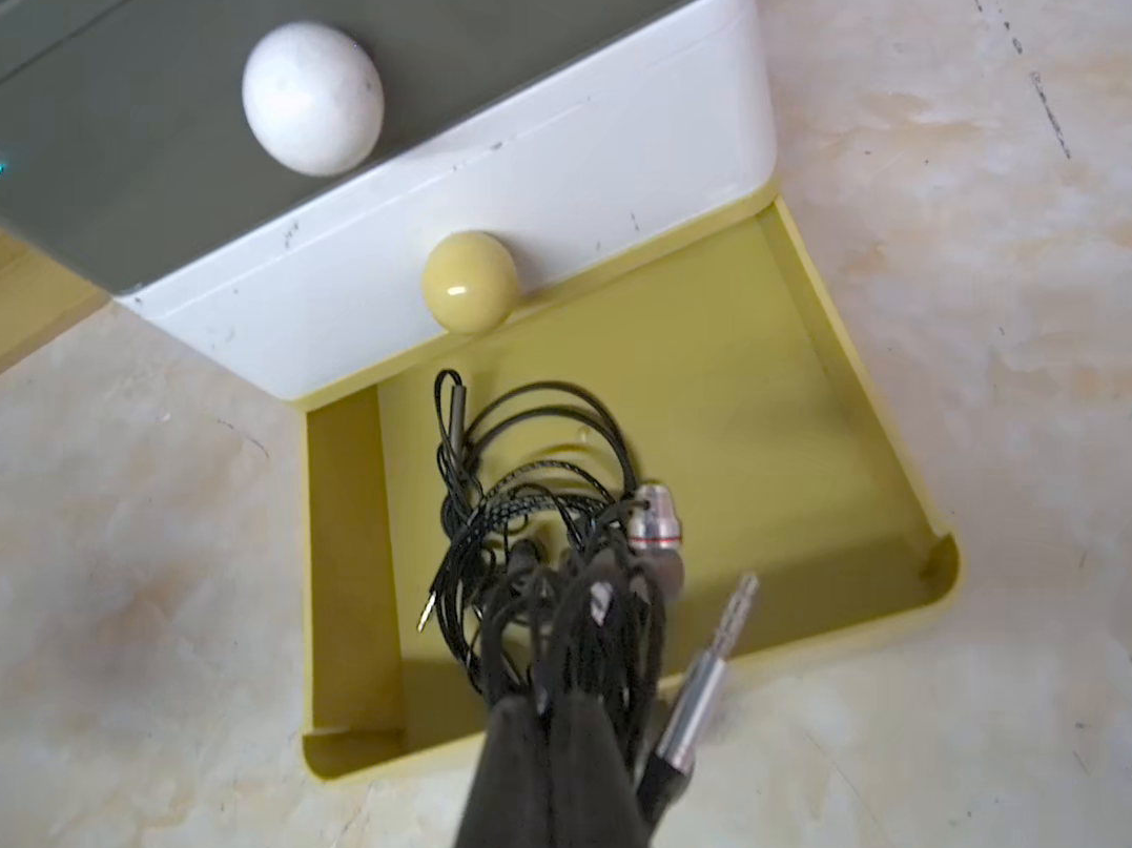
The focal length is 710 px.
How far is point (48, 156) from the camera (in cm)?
17.0
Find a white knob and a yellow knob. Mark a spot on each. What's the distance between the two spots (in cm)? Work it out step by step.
White knob: pixel (313, 100), depth: about 14.5 cm
Yellow knob: pixel (467, 275), depth: about 20.3 cm
Difference in the image plane: about 3.7 cm
Depth difference = 20.3 - 14.5 = 5.8 cm
Straight-line distance = sqrt(difference in the image plane^2 + depth difference^2) = sqrt(3.7^2 + 5.8^2) = 6.9 cm
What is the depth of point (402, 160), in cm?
18.8
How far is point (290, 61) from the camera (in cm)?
14.3
